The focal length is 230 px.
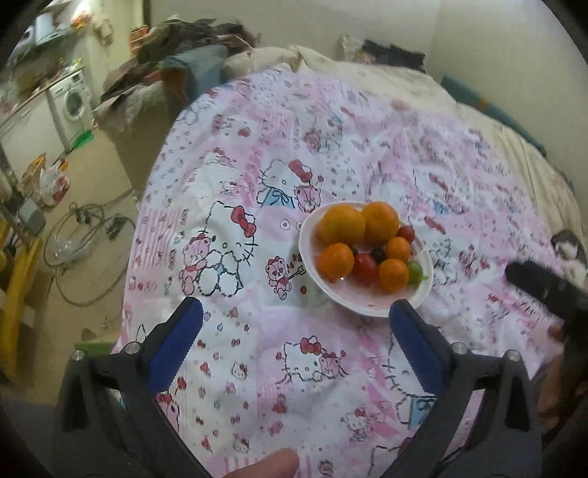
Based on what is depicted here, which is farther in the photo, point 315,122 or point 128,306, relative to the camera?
point 315,122

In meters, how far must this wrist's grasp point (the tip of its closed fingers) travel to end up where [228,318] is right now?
0.124

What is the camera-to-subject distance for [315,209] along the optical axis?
349mm

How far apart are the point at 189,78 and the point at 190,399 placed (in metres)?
0.519

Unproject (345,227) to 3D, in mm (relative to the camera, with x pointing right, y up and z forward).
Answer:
(64, 11, 282)

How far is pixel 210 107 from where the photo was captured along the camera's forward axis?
0.394 metres

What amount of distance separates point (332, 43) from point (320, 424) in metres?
1.793

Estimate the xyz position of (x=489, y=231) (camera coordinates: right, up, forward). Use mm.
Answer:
(413, 10, 350)

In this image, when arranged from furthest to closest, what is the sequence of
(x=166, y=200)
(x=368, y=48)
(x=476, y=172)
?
(x=368, y=48) → (x=476, y=172) → (x=166, y=200)

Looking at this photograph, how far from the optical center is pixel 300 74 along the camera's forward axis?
662 millimetres

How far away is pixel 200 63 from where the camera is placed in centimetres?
36.0

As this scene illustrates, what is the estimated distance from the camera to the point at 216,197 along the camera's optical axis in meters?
0.309

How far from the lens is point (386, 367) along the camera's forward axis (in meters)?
0.214

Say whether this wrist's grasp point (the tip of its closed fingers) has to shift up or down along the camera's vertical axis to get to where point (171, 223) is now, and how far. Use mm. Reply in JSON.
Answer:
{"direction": "up", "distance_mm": 54}

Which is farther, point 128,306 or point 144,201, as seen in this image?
point 144,201

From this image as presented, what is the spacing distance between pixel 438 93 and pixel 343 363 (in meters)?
1.362

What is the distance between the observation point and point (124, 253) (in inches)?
30.70

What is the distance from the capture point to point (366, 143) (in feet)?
1.595

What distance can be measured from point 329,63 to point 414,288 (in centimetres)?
91.6

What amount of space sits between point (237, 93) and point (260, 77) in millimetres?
158

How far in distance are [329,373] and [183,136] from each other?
1.445ft

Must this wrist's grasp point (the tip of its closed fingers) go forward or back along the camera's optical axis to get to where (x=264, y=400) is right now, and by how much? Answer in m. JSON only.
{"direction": "forward", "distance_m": 0.043}

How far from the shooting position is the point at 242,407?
16.3 cm

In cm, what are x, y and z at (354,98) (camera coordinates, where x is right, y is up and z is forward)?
(20.4, 46.9, 65.5)

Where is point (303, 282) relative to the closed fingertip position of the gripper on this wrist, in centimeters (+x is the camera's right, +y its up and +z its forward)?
(1.0, -2.2, 14.1)

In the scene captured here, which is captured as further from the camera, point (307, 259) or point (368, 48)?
point (368, 48)

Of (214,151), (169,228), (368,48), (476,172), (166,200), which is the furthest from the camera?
(368,48)
